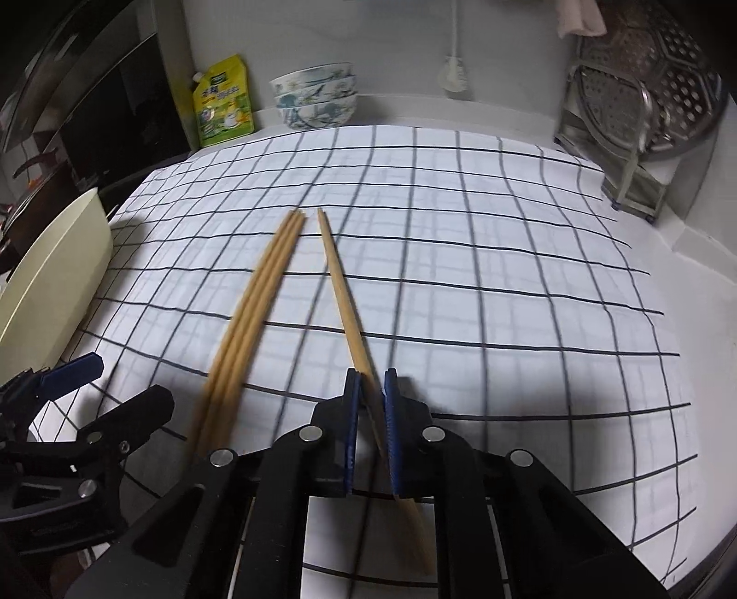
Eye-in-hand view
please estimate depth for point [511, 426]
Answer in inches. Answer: 4.3 inches
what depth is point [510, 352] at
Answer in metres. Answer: 0.132 metres
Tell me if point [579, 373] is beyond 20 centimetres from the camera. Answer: no
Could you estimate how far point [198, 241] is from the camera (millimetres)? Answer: 210 millimetres
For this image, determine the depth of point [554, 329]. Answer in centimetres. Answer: 13.6 centimetres
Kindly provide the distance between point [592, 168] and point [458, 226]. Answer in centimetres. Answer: 20.2 centimetres
